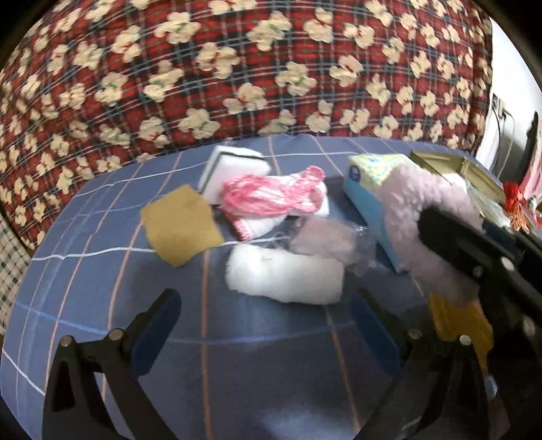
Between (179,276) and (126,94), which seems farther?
(126,94)

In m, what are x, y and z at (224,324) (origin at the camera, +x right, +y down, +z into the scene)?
(-0.028, 0.065, 0.133)

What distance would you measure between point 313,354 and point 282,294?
0.152 feet

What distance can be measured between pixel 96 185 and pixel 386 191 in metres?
0.489

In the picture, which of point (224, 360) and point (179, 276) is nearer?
point (224, 360)

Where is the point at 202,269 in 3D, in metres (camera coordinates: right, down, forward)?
(-0.053, 0.033, 0.168)

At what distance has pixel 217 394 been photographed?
0.318ft

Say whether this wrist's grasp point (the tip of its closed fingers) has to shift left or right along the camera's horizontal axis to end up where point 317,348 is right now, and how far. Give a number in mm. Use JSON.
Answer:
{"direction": "right", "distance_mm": 34}

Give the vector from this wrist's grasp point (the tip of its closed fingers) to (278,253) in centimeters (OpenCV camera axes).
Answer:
(0.9, -2.0, 1.3)

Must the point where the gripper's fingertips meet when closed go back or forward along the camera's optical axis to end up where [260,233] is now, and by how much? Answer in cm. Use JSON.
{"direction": "forward", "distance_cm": 5.3}

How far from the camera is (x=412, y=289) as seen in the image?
0.140 metres

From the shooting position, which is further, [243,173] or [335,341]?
[243,173]

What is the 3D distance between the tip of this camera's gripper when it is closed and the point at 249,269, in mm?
15

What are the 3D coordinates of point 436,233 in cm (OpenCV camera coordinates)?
(7.1, 0.1, 6.5)

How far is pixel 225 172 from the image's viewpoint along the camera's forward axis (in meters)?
0.169

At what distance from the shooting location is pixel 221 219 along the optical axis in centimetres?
21.1

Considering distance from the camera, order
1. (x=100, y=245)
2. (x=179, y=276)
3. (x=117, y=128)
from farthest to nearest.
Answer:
(x=117, y=128) > (x=100, y=245) > (x=179, y=276)

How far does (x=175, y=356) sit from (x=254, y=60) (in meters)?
0.412

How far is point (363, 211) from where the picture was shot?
0.652 ft

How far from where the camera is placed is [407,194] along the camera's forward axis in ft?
0.234

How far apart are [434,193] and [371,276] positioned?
0.106m

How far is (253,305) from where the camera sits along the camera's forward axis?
0.144m

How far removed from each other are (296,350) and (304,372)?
0.053 ft

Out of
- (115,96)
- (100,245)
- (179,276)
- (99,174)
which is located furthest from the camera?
(99,174)

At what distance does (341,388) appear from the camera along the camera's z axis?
0.313 feet

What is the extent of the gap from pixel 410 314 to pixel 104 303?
0.865 ft

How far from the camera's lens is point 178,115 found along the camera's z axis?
0.318 metres
